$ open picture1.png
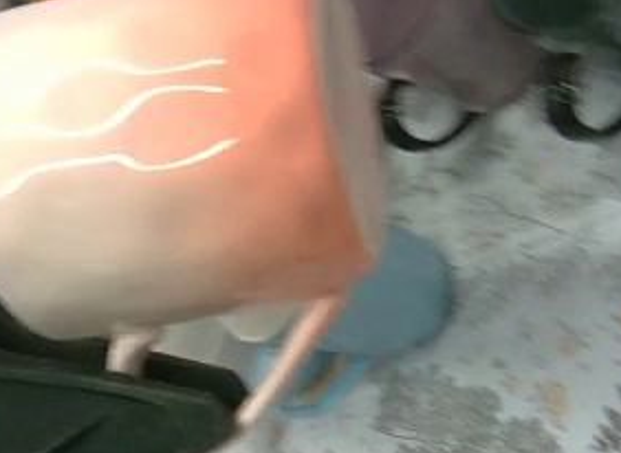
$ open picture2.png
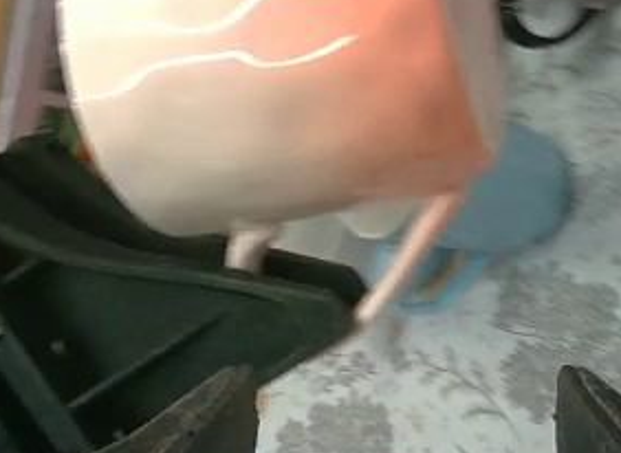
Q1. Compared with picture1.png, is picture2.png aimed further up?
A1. No

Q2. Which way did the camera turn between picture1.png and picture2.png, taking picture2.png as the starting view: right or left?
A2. Right

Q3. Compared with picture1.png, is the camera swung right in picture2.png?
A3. No

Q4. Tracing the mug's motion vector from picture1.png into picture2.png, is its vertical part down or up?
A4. Up

